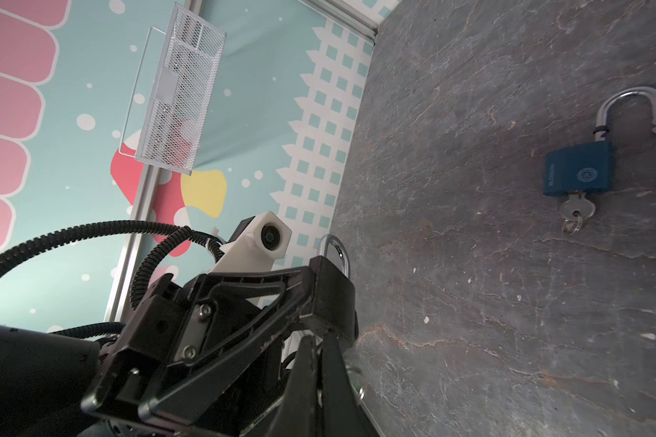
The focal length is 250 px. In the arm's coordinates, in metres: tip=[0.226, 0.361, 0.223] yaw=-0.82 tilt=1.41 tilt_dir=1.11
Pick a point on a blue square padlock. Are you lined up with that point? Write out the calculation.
Blue square padlock: pixel (577, 166)
Spot straight below the gripper: (607, 383)
Gap right in the picture ≈ 0.067 m (as if seen from straight overhead; perspective puts the point's pixel left of the landing spot)
Gap up in the picture ≈ 0.123 m
Picture right, in the arm's axes = (cos(yaw), sin(yaw)) = (cos(-0.82), sin(-0.82)) = (0.682, -0.731)
Picture up, in the arm's axes = (-sin(yaw), cos(yaw)) = (0.731, 0.682)
Move = gap right × picture right + gap up × picture up = 0.067 × (0.682, -0.731) + 0.123 × (0.731, 0.682) = (0.136, 0.035) m
Target = tip + move = (0.226, 0.361) + (0.136, 0.035) = (0.362, 0.396) m
Distance to move = √(0.136² + 0.035²) = 0.140 m
Lined up (within 0.02 m)? 0.140 ≥ 0.02, so no
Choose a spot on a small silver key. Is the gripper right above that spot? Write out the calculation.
Small silver key: pixel (577, 209)
Spot straight below the gripper: (607, 383)
Gap right in the picture ≈ 0.049 m (as if seen from straight overhead; perspective puts the point's pixel left of the landing spot)
Gap up in the picture ≈ 0.099 m
Picture right, in the arm's axes = (cos(yaw), sin(yaw)) = (cos(-0.82), sin(-0.82)) = (0.682, -0.731)
Picture up, in the arm's axes = (-sin(yaw), cos(yaw)) = (0.731, 0.682)
Move = gap right × picture right + gap up × picture up = 0.049 × (0.682, -0.731) + 0.099 × (0.731, 0.682) = (0.106, 0.032) m
Target = tip + move = (0.226, 0.361) + (0.106, 0.032) = (0.332, 0.393) m
Distance to move = √(0.106² + 0.032²) = 0.111 m
Lined up (within 0.02 m)? 0.111 ≥ 0.02, so no
